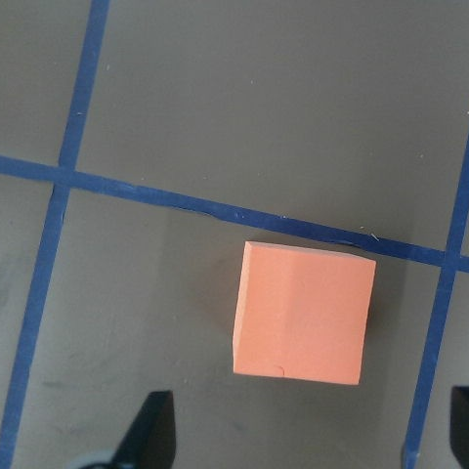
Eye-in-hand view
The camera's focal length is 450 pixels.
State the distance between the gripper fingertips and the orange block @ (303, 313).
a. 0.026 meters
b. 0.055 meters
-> b
